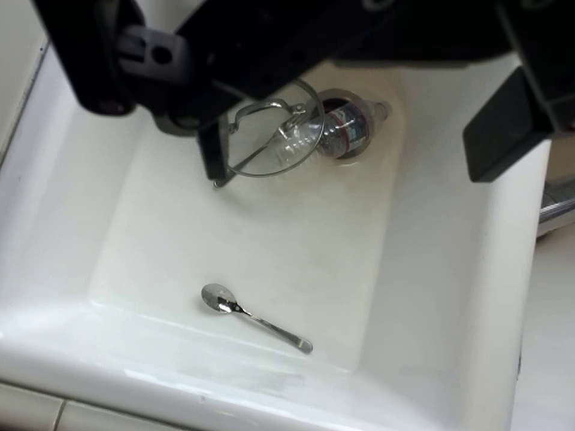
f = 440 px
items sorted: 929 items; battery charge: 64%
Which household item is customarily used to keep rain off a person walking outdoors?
An umbrella
Depth to the sink at (247, 239), please. Use cm. Round it. Digits only.
34
Is the separation between the point at (272, 255) and the camera under 23 cm?
No
Checking: how far is the point at (311, 238) from my camera right now, in cm? Round it. Digits only.
35
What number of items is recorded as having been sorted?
929 items
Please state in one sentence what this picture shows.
The picture shows a white sink containing a metal spoon, a clear plastic bottle and a clear, rounded transparent object, with dark gripper parts visible at the top.
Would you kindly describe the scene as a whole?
The view looks down into a white sink in which a metal spoon lies apart from a clear plastic bottle near the drain. A transparent object with a round rim is beside the bottle. Dark gripper parts cover much of the top of the view, and light tiles are visible at the lower left.
